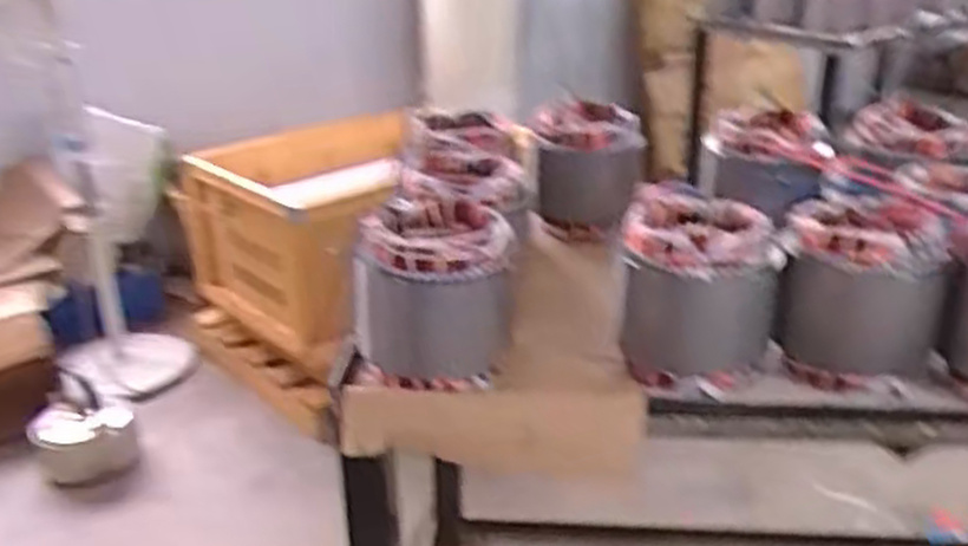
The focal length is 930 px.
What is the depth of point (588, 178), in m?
1.235
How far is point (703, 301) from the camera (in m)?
0.865
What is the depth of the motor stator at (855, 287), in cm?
93.4
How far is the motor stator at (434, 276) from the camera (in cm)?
93.6
